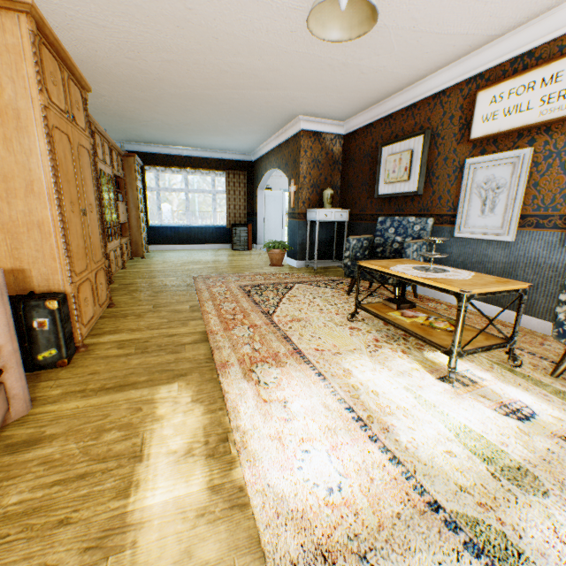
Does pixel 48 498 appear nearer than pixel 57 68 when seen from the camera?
Yes

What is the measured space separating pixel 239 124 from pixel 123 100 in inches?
91.2

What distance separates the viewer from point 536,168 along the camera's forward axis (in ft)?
9.99

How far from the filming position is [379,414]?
1746 millimetres

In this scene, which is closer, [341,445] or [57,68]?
[341,445]

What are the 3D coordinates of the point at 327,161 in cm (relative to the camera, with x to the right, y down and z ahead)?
(101, -276, 642)

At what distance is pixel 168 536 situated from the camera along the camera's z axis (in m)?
1.10

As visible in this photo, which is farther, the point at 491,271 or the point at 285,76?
the point at 285,76

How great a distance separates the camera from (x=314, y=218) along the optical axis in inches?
242

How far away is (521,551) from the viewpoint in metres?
1.04

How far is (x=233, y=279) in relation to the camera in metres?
5.29

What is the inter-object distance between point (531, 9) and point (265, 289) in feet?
14.1

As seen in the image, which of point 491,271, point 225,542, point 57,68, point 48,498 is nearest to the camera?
point 225,542

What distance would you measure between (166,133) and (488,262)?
761 centimetres

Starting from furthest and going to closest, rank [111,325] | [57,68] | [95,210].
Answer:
1. [95,210]
2. [111,325]
3. [57,68]

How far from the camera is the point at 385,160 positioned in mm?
5094

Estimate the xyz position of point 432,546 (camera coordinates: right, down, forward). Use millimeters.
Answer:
(547, 968, 1038)

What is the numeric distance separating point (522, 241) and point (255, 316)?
317 centimetres

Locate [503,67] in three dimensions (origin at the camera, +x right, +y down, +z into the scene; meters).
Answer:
(2.56, -2.50, 3.28)

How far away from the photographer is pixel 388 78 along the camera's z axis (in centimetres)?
416

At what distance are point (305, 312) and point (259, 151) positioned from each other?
6944 mm

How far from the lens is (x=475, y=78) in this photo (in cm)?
359

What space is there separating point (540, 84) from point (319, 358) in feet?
11.7
